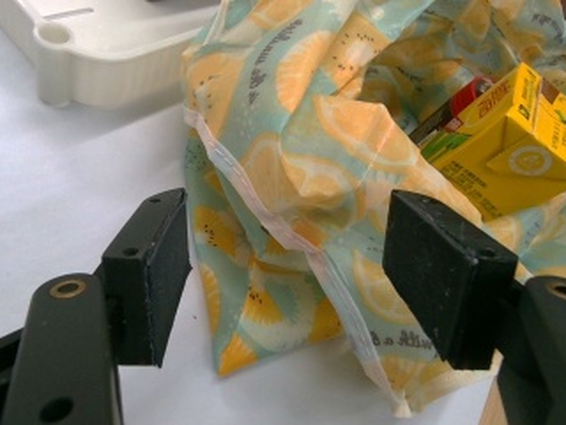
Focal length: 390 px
What's the as-the-crow-flies distance from the surface at (536, 388) to the surface at (43, 234)? about 17.0cm
What's the z-distance of the surface at (43, 234) from the camera? about 15.5cm
Pick the nearer of the surface at (554, 317) and the surface at (563, 257). the surface at (554, 317)
The surface at (184, 137) to the surface at (563, 257), how far? about 19.1cm
What distance is the surface at (188, 169) from the camera at? about 19.6cm
In this picture, how far from the camera is the surface at (184, 137)? about 21.5cm
Give me the range from the camera to the surface at (457, 144). about 18.0cm
If I drew a straight line from the surface at (457, 144) to the surface at (554, 317), how long would it be? about 12.9cm
